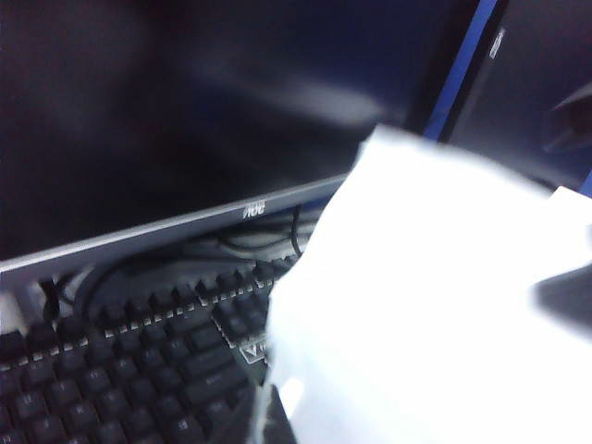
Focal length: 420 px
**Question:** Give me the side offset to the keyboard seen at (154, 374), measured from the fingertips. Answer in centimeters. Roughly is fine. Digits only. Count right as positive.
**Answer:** -10

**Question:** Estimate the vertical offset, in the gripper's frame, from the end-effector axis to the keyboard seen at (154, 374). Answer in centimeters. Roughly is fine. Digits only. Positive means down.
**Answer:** 15

